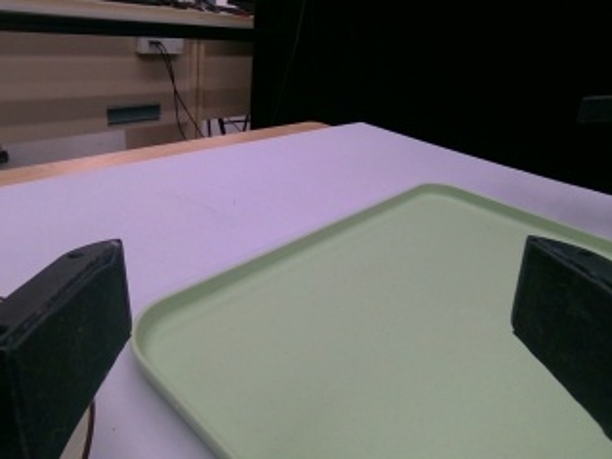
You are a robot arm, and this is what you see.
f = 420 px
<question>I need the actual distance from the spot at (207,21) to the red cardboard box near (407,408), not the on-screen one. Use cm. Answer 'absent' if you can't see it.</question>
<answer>absent</answer>
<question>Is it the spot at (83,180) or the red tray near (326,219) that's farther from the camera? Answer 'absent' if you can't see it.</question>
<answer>absent</answer>
<question>Relative to the tray near (406,324), how far back does the spot at (341,249) sit? Use cm. Answer 'absent' if you can't see it.</question>
<answer>6.8 cm</answer>
